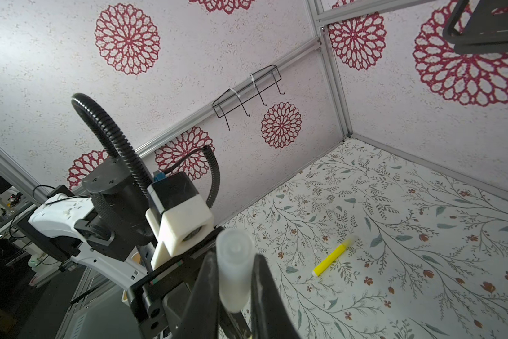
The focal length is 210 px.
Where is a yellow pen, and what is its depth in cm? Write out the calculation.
Pixel: (342, 247)
Edge pixels: (314, 274), (354, 235)
Size in pixels = √((354 − 314)² + (274 − 235)²) = 56 px
Physical size ≈ 13.7 cm
Distance from the camera = focal length × physical size / size in pixels = 210 × 13.7 / 56 = 51.4 cm
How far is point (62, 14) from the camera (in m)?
0.537
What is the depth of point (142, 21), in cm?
58.5
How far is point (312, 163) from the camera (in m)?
0.800
